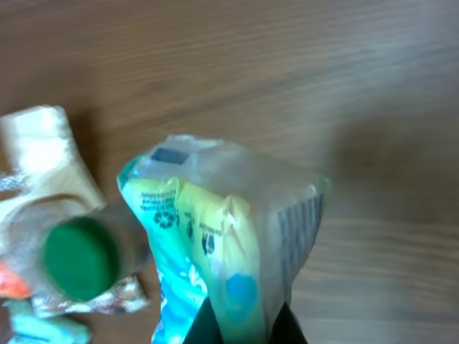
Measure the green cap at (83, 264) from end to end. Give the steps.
Real span ≈ 5.9 cm
Opposite edges: (61, 224), (100, 293)
Span in pixels = √((100 - 61)² + (293 - 224)²) = 79 px
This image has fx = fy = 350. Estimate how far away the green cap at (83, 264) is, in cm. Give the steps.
Distance = focal length · real span / span in pixels = 350 · 5.9 / 79 = 26.1 cm
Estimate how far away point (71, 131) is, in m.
0.343
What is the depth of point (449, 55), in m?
0.217
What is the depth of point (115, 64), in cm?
30.7
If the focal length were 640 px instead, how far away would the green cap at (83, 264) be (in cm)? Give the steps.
Distance = focal length · real span / span in pixels = 640 · 5.9 / 79 = 47.8 cm
